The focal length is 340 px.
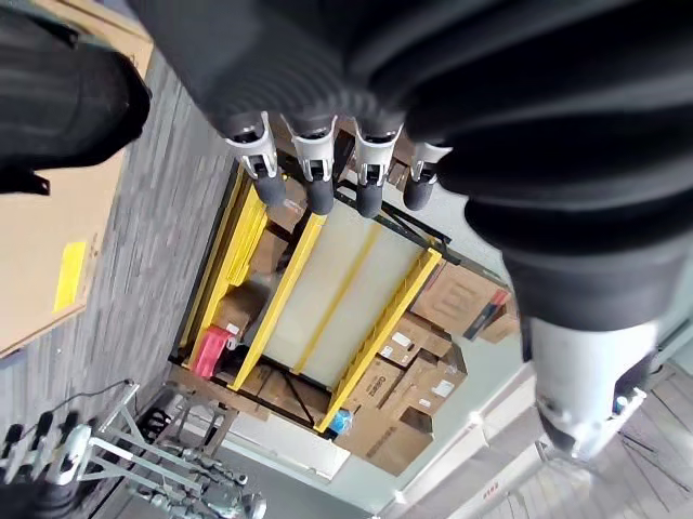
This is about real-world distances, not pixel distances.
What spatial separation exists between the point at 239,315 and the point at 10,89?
7.138ft

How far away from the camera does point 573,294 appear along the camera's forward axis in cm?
7.2

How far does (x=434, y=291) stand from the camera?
2.256 metres

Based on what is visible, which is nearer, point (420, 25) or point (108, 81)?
point (420, 25)

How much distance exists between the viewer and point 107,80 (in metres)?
0.349

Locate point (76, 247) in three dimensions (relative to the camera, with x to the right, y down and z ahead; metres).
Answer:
(-0.358, -0.044, 0.439)

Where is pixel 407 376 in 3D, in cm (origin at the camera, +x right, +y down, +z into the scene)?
(40.2, 70.7, 248.0)

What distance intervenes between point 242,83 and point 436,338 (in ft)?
7.822

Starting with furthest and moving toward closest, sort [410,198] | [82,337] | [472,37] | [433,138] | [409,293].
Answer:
[409,293]
[82,337]
[410,198]
[433,138]
[472,37]

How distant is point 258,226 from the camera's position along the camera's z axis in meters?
2.067

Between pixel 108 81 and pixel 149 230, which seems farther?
pixel 149 230

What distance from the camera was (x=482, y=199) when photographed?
0.242 feet

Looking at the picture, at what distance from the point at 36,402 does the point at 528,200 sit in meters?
1.920

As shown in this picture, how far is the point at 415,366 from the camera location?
95.66 inches

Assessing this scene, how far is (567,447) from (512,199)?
8.6cm

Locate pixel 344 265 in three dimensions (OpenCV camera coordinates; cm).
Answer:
(-6.1, -11.5, 252.4)

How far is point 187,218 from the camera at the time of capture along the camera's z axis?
5.785ft

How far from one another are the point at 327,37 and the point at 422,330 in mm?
2322

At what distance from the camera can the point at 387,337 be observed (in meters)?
2.351

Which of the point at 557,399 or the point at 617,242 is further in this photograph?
the point at 557,399

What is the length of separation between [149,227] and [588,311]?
1.717 m

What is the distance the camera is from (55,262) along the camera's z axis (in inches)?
16.46

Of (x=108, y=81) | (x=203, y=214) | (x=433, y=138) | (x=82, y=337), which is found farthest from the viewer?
(x=203, y=214)
